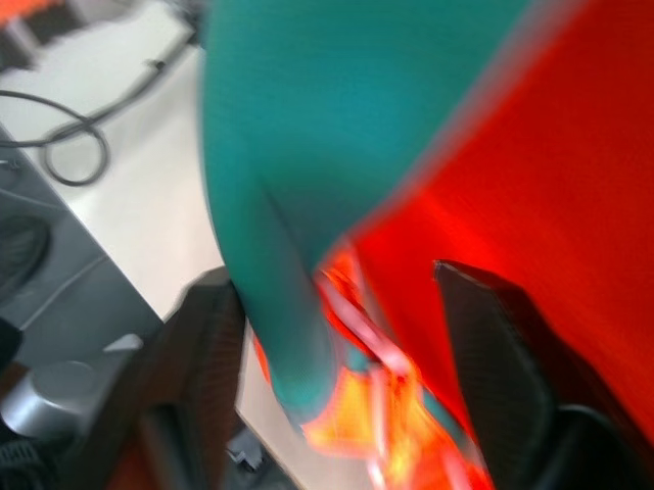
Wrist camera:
Is the distance from the camera to the surface at x=315, y=291 smaller than the distance from the camera to the surface at x=124, y=208?
(1) No (2) Yes
(2) Yes
Judging by depth only, is the surface at x=238, y=347 nearer to the viewer than the surface at x=166, y=118?
(1) No (2) Yes
(2) Yes
how far is the surface at x=315, y=291 from the surface at x=124, y=208 in real life
(1) 494 millimetres (2) 284 millimetres
(2) 284 millimetres
depth of the surface at x=488, y=331
(1) 44 millimetres (2) 73 millimetres
(2) 73 millimetres
how far away is the surface at x=166, y=118 from the surface at x=138, y=193
(1) 83 millimetres (2) 49 millimetres (3) 142 millimetres (4) 241 millimetres
(1) 83 millimetres
How far does the surface at x=138, y=193 lie from the point of view of this shot?
(1) 208 millimetres (2) 130 millimetres (3) 333 millimetres
(3) 333 millimetres
Judging from the image, how far is the surface at x=238, y=347 from the surface at x=488, y=331?
(1) 11 millimetres (2) 101 millimetres (3) 48 millimetres (4) 23 millimetres
(3) 48 millimetres
Give me the range from the camera to the surface at x=79, y=210.
(1) 584 millimetres (2) 201 millimetres (3) 343 millimetres
(3) 343 millimetres
